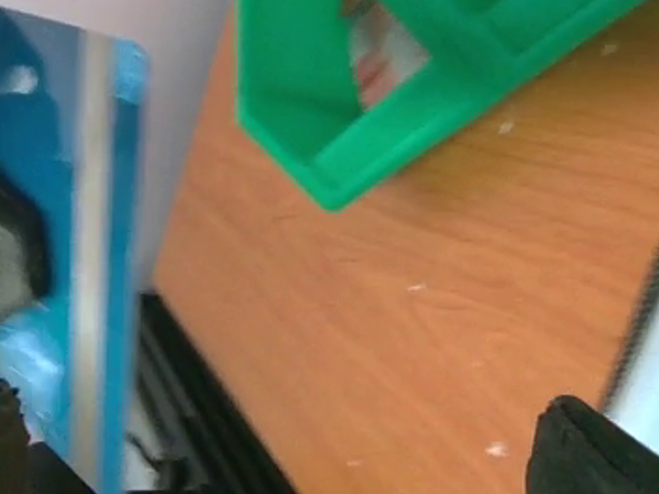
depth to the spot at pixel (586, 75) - 27.8 cm.
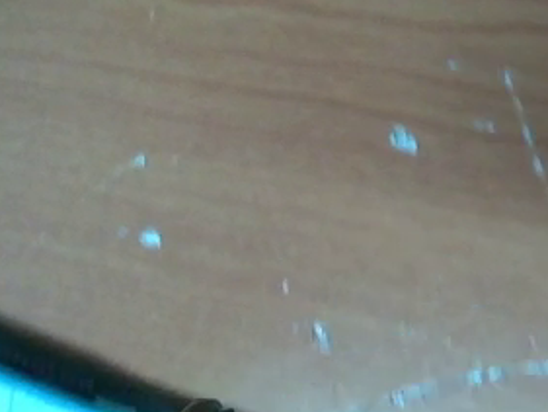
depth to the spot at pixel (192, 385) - 18.4 cm.
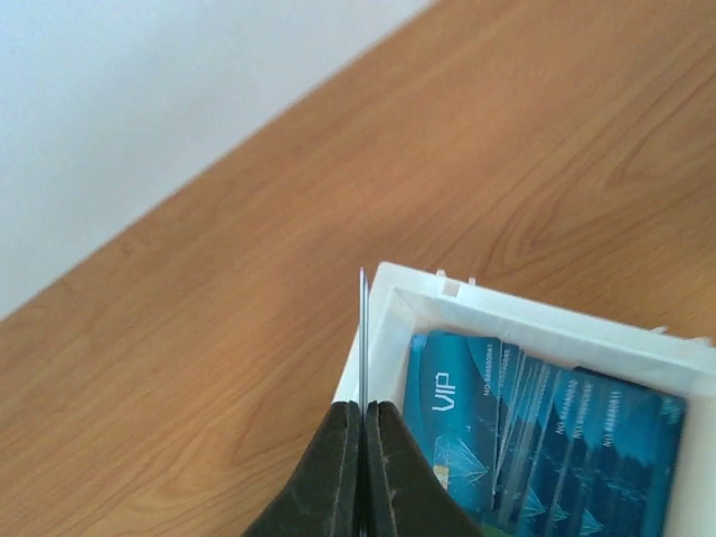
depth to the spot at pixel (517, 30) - 30.9 cm.
